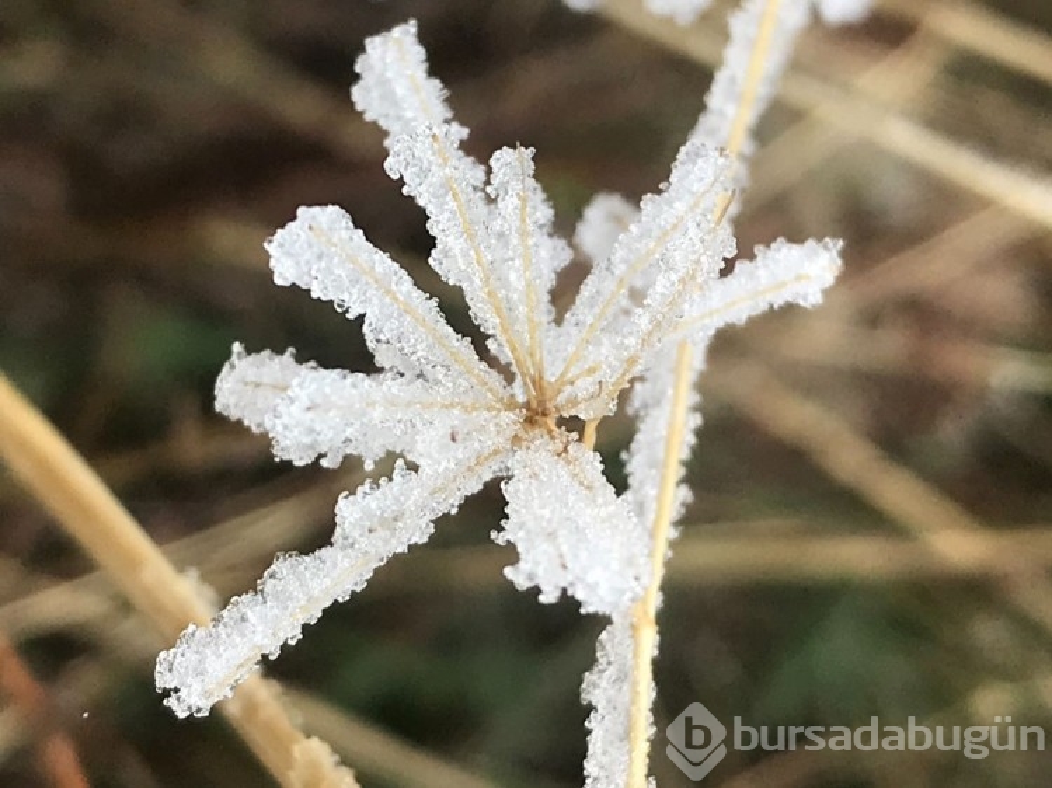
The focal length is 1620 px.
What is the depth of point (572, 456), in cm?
8.1
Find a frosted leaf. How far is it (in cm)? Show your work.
Position in the image: (438, 180)
Opposite edges: (379, 37), (519, 376)
Span in pixels = √((519 - 379)² + (376 - 37)²) = 367 px
True span ≈ 1.9 cm
Distance = focal length × true span / span in pixels = 1620 × 1.9 / 367 = 8.4 cm
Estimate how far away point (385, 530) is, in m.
0.081
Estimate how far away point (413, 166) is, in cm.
8.2
